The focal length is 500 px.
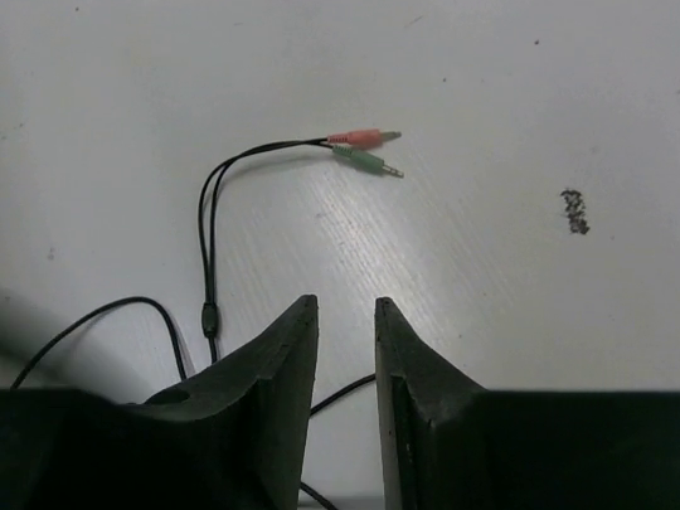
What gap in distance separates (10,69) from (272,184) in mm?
261

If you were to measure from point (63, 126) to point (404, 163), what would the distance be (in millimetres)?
259

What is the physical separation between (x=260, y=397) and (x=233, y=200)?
0.848ft

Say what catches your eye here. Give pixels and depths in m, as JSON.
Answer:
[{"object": "table", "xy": [579, 47], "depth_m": 0.309}]

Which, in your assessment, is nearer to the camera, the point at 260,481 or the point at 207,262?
the point at 260,481

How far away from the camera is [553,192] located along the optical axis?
0.283 meters

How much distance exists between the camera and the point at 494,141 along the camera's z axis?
30.0 centimetres

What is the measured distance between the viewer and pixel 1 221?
359 mm

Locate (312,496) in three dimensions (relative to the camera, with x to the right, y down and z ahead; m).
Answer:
(-0.014, 0.125, 0.259)

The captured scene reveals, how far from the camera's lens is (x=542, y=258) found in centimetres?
27.2

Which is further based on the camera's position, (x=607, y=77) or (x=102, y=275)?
(x=102, y=275)

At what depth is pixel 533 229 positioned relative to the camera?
0.913 ft

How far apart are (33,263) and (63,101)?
0.131 meters

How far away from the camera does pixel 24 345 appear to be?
323mm

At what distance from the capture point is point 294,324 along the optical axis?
118mm

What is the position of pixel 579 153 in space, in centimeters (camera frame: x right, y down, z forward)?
(14.4, -6.1, 28.7)

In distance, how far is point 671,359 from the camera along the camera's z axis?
0.243 metres

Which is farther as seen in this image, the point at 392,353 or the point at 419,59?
the point at 419,59
